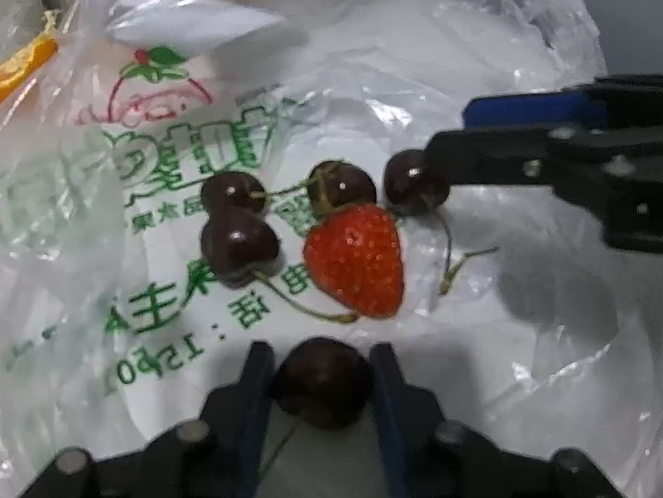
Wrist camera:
Which lies at a shorter distance from the camera: the red strawberry at [356, 259] or the dark cherry at [323, 382]?
Answer:
The dark cherry
From this photo, how wide is the dark cherry at [323, 382] (centimeters)?
Answer:
2.7 centimeters
Give me the direct distance from the dark cherry at [323, 382] to the plastic bag at [455, 44]. Report lengths in centimeters.
Answer:
16.2 centimeters
What's the distance to the plastic bag at [455, 44] from the camera position (centimeters)?
Answer:
16.9 centimeters
